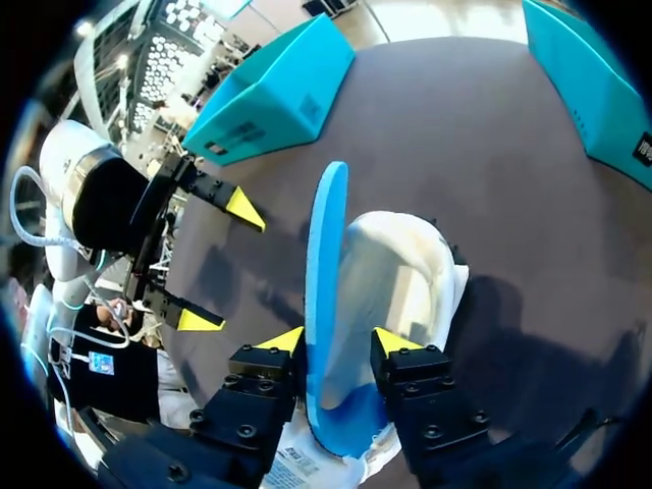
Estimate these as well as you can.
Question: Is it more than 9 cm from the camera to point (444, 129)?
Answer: yes

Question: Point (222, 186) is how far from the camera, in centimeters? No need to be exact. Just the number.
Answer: 15

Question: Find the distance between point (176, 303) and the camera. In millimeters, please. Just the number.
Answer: 129

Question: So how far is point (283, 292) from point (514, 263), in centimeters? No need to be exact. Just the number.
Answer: 27

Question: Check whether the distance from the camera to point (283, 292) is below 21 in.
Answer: yes

